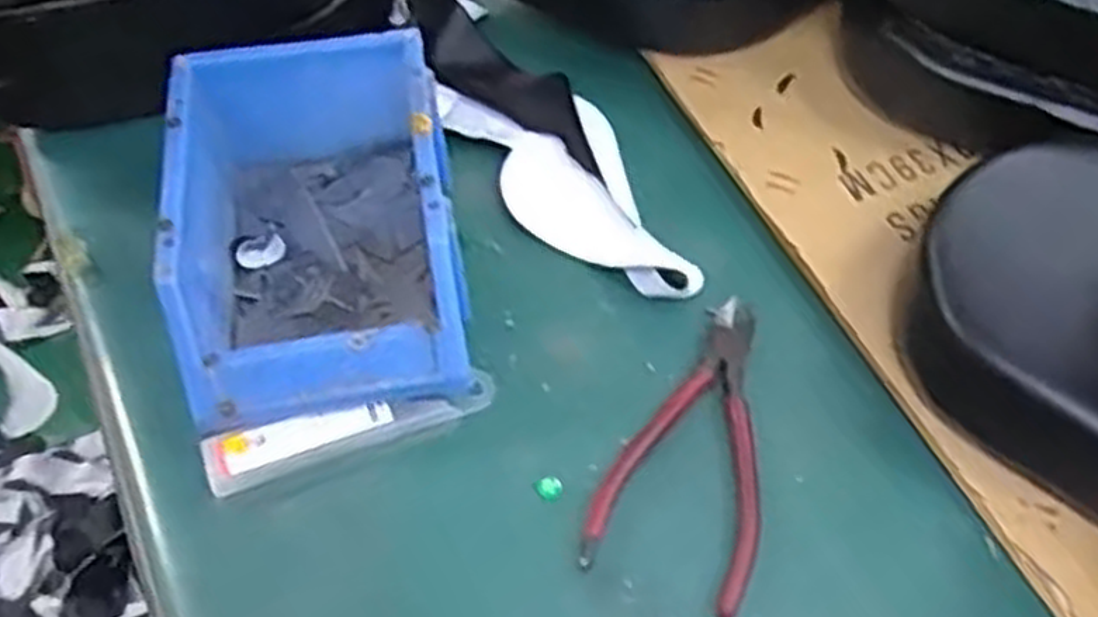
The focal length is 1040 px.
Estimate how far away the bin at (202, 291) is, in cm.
49.0
